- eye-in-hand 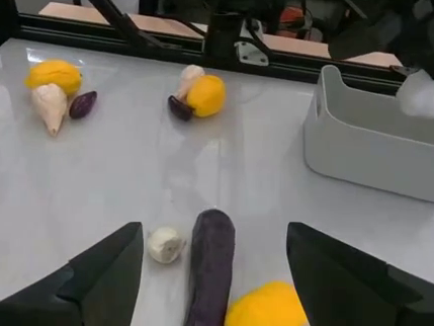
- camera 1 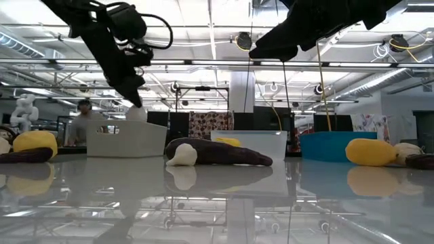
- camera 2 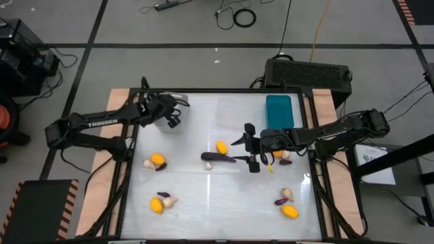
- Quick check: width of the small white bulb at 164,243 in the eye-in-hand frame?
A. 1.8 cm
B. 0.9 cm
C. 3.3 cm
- C.
